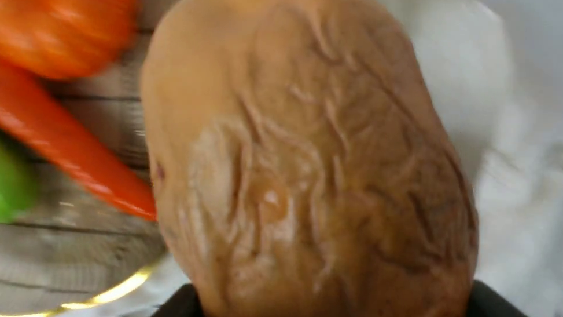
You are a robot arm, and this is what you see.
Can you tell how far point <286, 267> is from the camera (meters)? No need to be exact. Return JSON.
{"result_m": 0.09}
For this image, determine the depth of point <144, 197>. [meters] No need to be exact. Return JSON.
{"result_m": 0.29}
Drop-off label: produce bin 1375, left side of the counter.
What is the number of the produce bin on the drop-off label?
The produce bin number is 1375.
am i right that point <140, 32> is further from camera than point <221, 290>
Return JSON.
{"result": true}
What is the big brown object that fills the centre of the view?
It is a potato.
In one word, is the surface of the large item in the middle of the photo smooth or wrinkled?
Wrinkled
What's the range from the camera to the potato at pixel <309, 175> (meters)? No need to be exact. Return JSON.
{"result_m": 0.09}
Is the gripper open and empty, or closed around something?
Closed around something
